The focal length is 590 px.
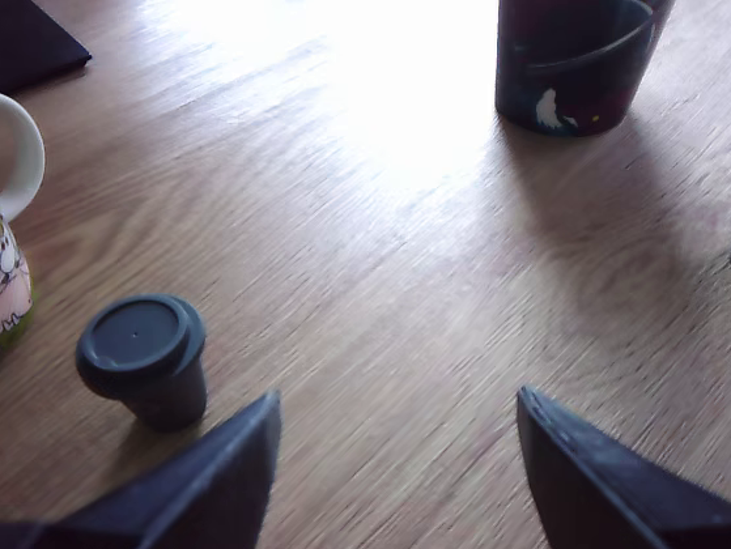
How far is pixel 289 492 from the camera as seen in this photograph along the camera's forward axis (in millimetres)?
183

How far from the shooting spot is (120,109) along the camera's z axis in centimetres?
33.1

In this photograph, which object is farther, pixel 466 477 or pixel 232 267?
pixel 232 267

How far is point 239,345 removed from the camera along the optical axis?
221 millimetres

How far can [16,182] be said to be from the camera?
0.244m

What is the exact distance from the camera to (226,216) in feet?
0.882

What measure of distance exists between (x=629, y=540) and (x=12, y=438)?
19.3 centimetres

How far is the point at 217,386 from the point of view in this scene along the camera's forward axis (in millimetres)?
210

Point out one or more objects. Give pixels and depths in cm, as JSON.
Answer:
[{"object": "dark grey coffee capsule", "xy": [144, 357], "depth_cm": 16.8}, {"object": "dark mug", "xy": [585, 35], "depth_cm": 25.4}, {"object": "stand", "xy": [4, 35], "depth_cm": 38.2}]

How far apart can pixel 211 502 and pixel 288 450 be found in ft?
0.328

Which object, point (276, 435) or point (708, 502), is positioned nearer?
point (708, 502)

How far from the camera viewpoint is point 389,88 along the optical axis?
1.102ft

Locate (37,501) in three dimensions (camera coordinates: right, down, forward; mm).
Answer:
(-101, 70, 184)

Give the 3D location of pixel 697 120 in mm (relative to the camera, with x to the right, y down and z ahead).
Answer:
(170, -79, 305)

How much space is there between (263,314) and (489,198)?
11.6 cm

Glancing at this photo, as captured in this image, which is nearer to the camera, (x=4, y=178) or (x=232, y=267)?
(x=232, y=267)

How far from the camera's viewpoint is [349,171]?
0.287m

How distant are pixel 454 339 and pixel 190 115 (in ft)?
0.653
